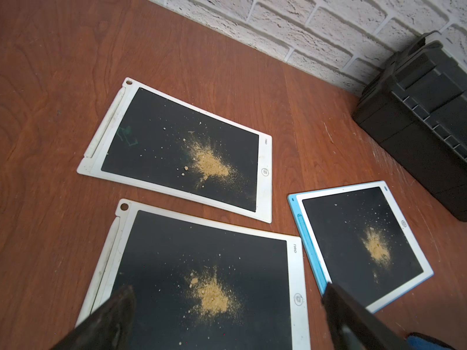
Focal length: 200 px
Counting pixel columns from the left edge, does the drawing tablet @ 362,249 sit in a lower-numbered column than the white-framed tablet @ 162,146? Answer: No
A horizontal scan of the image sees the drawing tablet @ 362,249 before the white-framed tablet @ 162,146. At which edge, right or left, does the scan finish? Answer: Left
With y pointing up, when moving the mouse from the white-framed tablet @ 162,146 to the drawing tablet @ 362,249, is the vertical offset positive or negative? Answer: Negative
